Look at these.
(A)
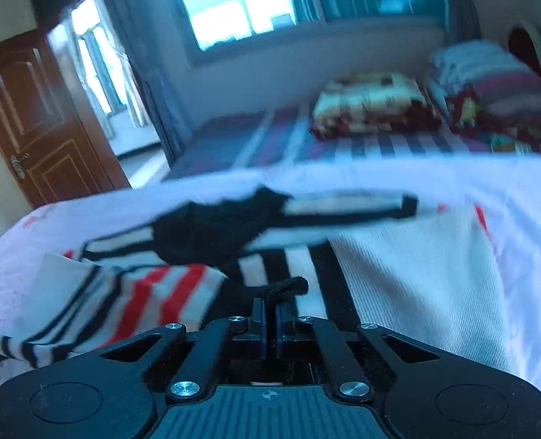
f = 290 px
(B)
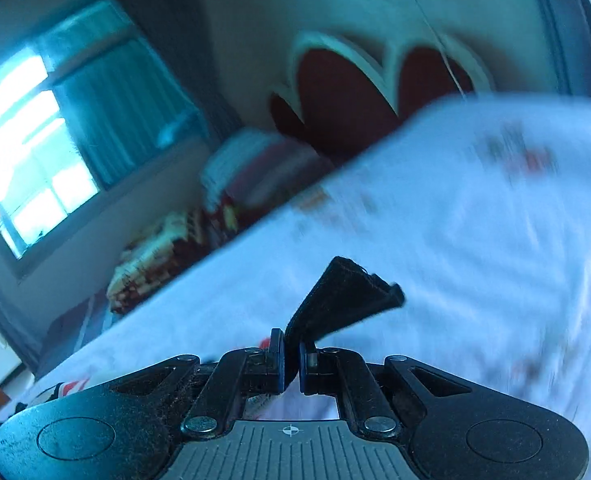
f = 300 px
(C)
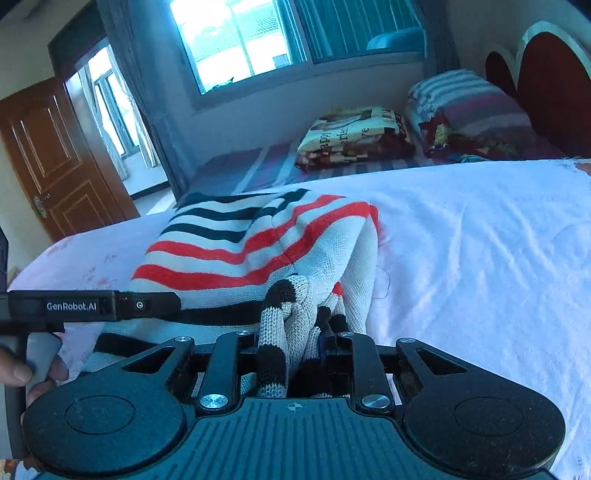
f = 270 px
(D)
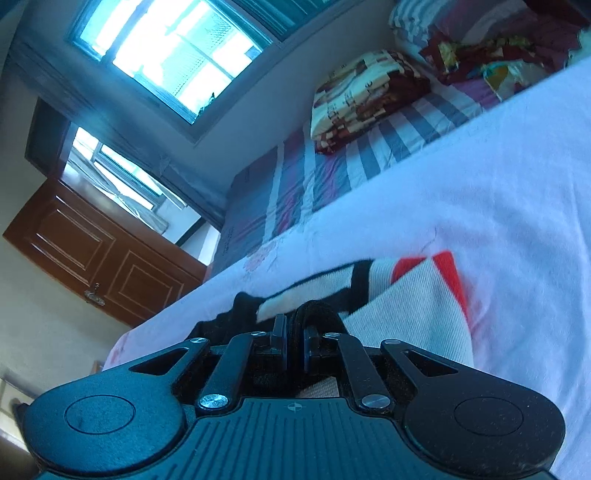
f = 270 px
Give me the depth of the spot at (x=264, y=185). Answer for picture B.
The spot at (x=264, y=185) sits about 1.20 m away.

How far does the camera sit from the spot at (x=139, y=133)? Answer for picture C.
It's roughly 3.00 m from the lens.

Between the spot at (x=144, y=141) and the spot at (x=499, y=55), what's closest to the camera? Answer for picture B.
The spot at (x=499, y=55) sits closer.

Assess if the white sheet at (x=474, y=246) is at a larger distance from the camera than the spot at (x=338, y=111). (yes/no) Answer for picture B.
No.

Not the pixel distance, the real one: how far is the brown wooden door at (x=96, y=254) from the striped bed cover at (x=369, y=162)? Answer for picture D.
Roughly 2.18 m in a straight line.

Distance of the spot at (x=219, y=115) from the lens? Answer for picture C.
Somewhere near 1.63 m.

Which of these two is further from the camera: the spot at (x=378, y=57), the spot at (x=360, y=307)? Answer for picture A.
That's the spot at (x=378, y=57).

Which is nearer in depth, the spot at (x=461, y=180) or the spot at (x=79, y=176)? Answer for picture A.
The spot at (x=461, y=180), it seems.

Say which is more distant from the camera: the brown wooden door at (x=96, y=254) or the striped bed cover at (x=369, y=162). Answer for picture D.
The brown wooden door, by depth.

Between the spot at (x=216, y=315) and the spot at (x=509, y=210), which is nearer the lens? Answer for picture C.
The spot at (x=216, y=315) sits closer.

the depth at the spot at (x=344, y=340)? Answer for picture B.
It's 0.20 m away.

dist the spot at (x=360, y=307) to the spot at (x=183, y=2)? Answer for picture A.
That's roughly 1.98 m.

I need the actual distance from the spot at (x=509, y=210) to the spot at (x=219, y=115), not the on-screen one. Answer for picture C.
1.82 m or so.

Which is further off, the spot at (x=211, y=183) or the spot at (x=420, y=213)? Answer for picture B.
The spot at (x=211, y=183) is the more distant one.

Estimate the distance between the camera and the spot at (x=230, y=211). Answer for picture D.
Roughly 1.50 m from the viewpoint.

